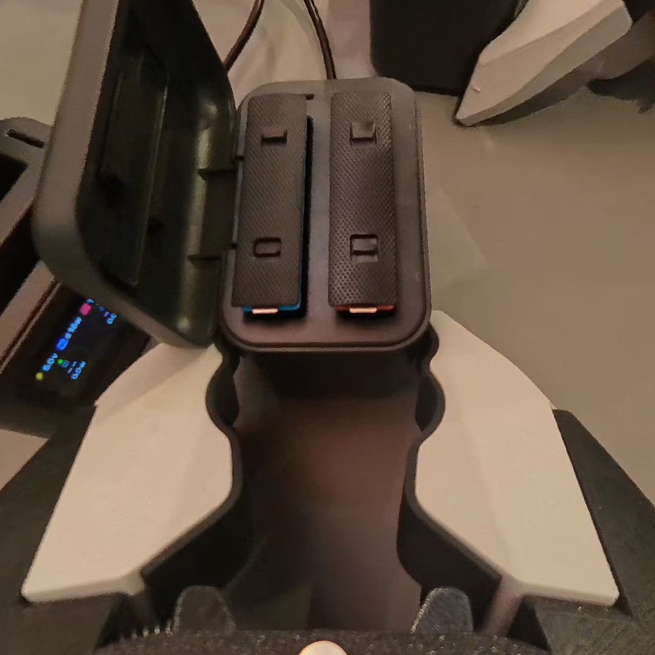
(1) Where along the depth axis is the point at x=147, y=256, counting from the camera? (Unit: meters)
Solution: I'd say 0.094 meters.
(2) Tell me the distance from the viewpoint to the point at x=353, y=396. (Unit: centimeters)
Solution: About 14.3 centimeters.
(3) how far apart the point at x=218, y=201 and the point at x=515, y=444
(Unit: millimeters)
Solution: Around 86 millimeters.
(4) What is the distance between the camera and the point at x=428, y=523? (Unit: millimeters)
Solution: It's 68 millimeters away.
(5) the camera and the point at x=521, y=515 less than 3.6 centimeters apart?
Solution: no
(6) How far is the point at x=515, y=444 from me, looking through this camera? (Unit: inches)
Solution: Approximately 3.2 inches.
